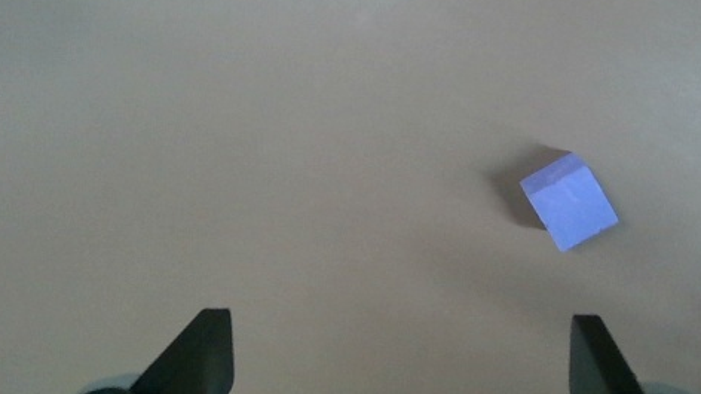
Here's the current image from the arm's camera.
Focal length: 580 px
Input: How far must the fingertips go to be at the purple cube at x=568, y=198?
1: 0.362 m
2: 0.584 m
3: 0.225 m
Output: 1
